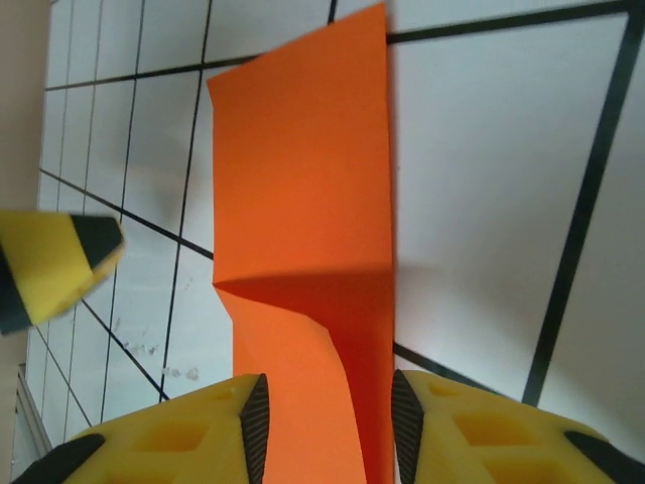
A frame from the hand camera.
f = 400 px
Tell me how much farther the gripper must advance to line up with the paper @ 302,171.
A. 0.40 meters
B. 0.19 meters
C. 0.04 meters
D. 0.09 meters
D

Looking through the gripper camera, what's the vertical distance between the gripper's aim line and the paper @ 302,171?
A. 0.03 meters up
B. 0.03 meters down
A

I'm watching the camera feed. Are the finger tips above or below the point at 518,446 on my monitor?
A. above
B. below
A

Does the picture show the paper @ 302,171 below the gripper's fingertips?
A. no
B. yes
A

